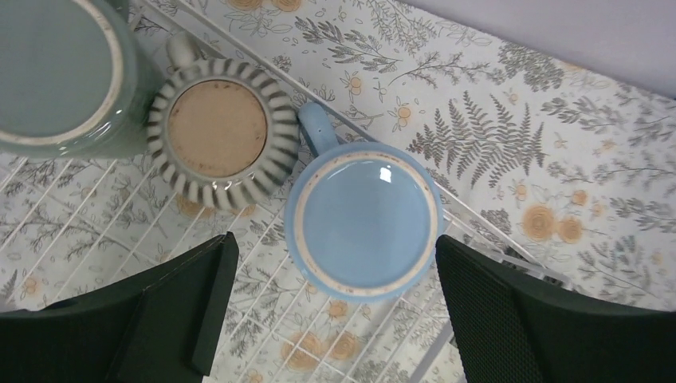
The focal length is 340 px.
1. sideways move needed to align with the light blue cup @ column 362, row 213?
The off-center distance of the light blue cup @ column 362, row 213 from the gripper centerline is 0.016 m to the right.
2. Along the approach direction, how far is the light blue cup @ column 362, row 213 past the fingertips?
The fingertips would draw level with the light blue cup @ column 362, row 213 after a forward move of 0.046 m.
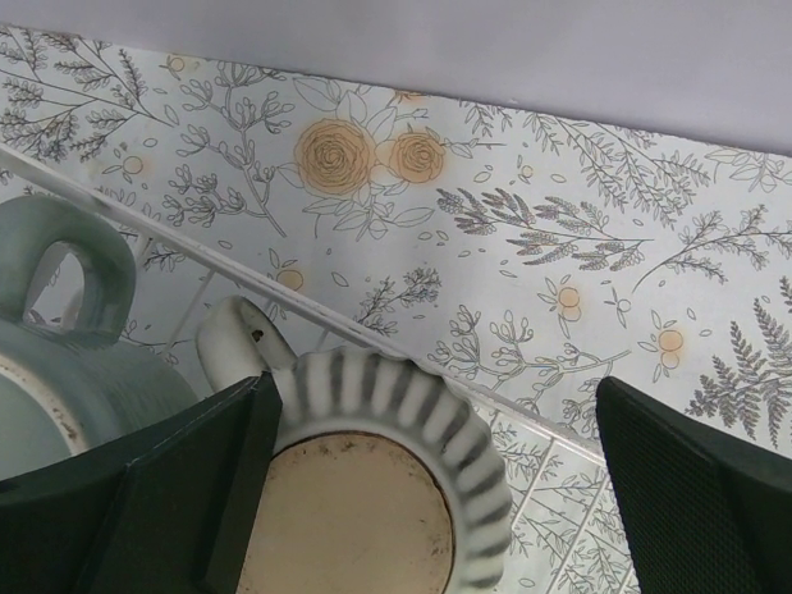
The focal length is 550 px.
3. sideways move needed to align with the grey-green mug @ column 18, row 391?
The off-center distance of the grey-green mug @ column 18, row 391 from the gripper centerline is 0.101 m to the left.
